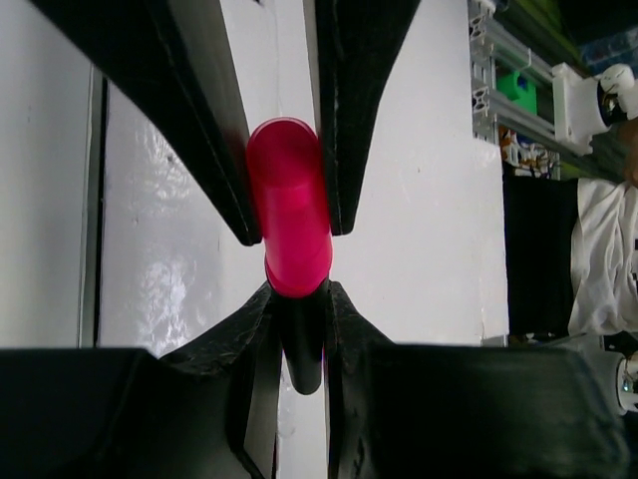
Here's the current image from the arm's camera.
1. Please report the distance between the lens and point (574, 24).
Approximately 338.9 cm.
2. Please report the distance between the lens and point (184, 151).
Approximately 6.2 cm.
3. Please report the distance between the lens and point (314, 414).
Approximately 38.2 cm.
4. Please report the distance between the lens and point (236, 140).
Approximately 7.4 cm.
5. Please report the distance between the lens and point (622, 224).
Approximately 88.3 cm.
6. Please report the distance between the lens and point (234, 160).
Approximately 6.9 cm.
